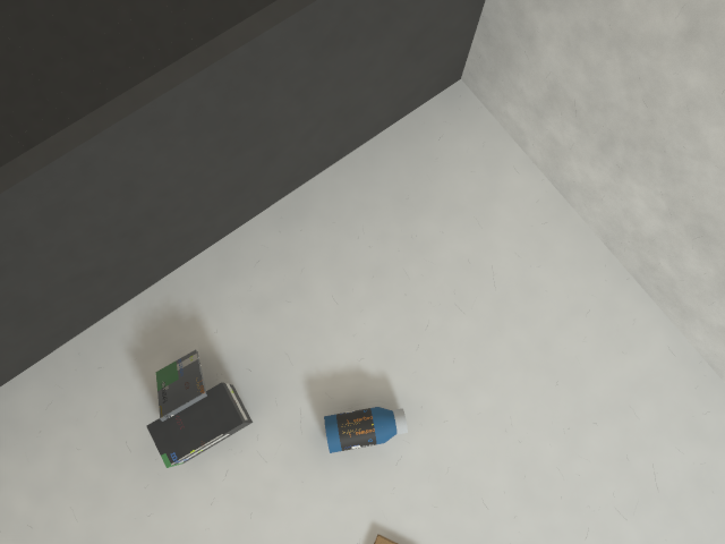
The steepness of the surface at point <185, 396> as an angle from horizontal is 47°.
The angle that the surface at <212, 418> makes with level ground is 0°.
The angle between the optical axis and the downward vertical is 14°.
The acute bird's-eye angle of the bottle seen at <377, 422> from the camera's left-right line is 10°.
